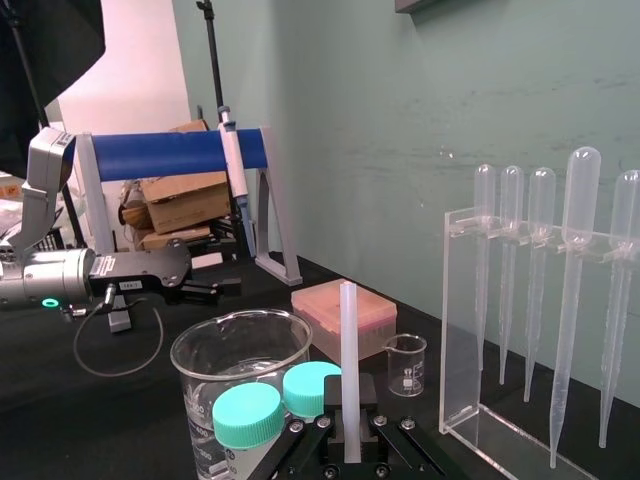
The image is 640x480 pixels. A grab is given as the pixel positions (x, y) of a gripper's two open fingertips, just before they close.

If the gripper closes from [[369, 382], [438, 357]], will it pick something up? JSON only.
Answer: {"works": true}

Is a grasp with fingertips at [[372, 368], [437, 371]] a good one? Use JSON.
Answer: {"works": true}

